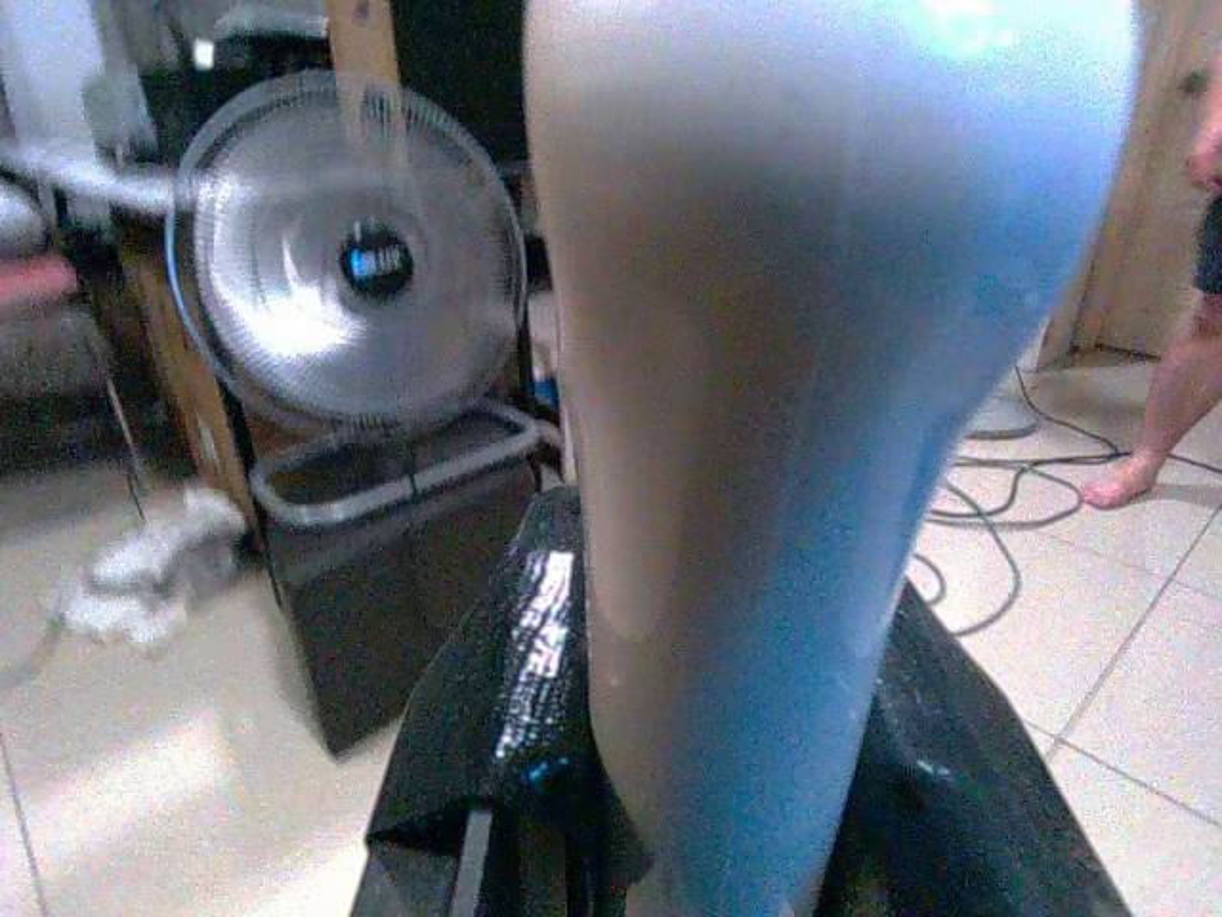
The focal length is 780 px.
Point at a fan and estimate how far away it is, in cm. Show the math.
Pixel: (346, 237)
Edge pixels: (167, 242), (524, 261)
Apparent span = sqrt((524 - 167)^2 + (261 - 242)^2) = 358 px
Actual span ≈ 41.6 cm
Distance = focal length * actual span / apparent span = 780 * 41.6 / 358 = 90.6 cm
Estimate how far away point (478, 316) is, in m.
1.014
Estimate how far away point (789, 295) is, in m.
0.048
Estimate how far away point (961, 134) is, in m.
0.047
